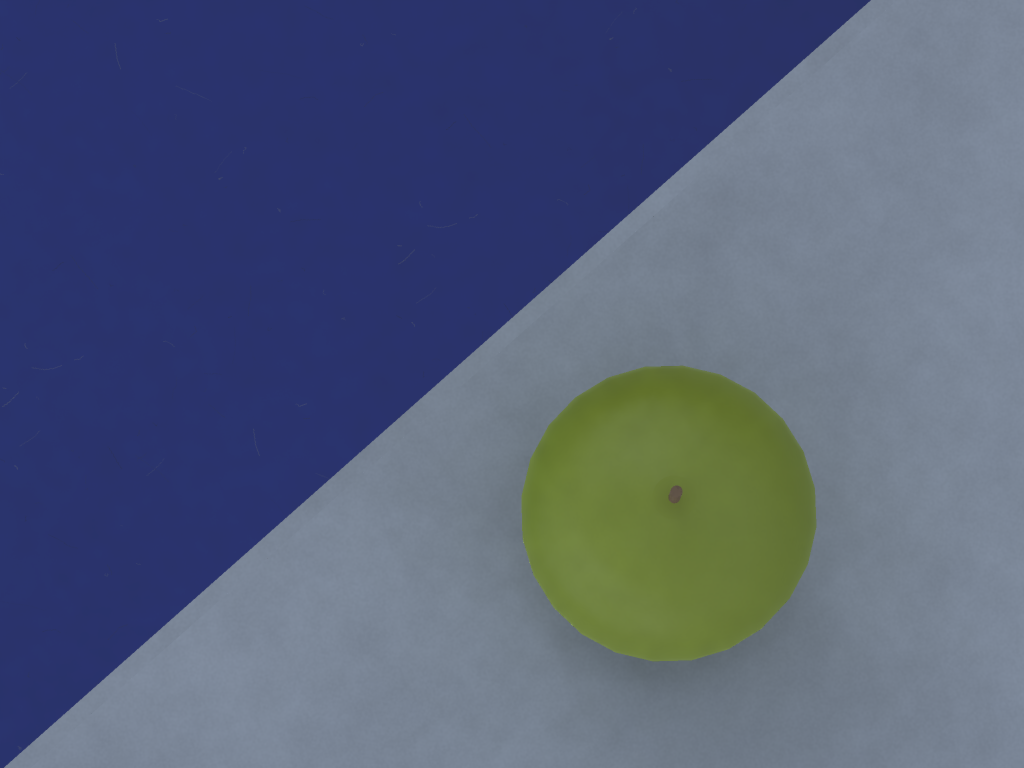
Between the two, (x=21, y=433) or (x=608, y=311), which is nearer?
(x=608, y=311)

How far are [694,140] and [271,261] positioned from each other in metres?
0.178

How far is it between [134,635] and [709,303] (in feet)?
2.115

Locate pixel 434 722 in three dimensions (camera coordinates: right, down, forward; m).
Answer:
(-0.017, 0.075, 0.788)

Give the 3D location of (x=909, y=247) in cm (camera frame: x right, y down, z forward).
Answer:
(9.0, -3.1, 80.4)

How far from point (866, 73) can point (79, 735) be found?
233 millimetres

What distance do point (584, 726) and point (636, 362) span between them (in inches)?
3.27

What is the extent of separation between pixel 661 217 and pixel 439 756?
0.132 meters

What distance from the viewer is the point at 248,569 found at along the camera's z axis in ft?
2.603

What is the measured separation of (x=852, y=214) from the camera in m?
0.806

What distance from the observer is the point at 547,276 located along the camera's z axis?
1.427 meters

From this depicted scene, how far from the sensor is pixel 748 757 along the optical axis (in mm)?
787

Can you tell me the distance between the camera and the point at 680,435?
2.429 feet

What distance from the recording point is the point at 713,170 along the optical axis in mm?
807

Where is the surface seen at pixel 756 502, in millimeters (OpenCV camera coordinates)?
(51, 25, 740)

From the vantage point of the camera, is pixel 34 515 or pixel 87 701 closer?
pixel 87 701

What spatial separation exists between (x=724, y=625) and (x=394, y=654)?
8.4 cm

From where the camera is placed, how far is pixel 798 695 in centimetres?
78.9

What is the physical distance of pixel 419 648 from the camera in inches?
31.13

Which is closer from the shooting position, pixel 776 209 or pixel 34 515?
pixel 776 209

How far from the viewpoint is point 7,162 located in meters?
1.434
